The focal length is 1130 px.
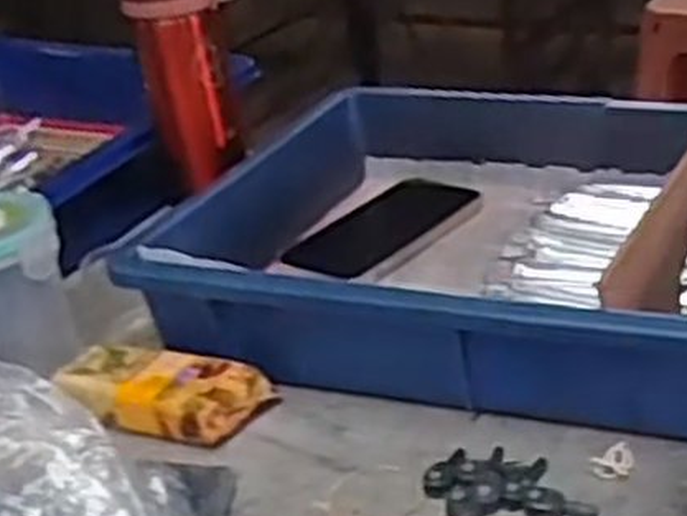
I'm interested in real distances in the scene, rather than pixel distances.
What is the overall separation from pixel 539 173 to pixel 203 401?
305 mm

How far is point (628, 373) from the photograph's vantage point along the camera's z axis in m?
0.525

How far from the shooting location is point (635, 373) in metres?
0.522

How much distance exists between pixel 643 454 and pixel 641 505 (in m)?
0.036

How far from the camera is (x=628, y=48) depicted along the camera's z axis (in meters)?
2.335

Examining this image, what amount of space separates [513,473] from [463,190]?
1.031 feet

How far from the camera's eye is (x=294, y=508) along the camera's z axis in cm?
55.5

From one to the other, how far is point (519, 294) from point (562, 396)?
4.21 inches

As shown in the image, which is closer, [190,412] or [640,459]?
[640,459]

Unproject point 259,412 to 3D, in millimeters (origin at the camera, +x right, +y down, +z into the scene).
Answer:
(-42, 83, 628)

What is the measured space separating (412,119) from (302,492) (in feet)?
1.109

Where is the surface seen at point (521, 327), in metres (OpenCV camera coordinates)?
(0.086, 0.033, 0.535)

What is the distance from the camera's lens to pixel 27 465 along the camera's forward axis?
17.41 inches

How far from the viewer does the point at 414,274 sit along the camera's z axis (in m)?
0.723

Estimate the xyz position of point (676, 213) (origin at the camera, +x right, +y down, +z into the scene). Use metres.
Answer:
(0.184, -0.025, 0.606)

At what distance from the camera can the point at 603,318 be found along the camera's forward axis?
513 millimetres

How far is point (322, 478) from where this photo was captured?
57.0 centimetres

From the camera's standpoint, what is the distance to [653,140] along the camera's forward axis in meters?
0.738

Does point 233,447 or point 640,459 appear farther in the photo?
point 233,447

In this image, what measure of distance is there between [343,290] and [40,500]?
190 millimetres
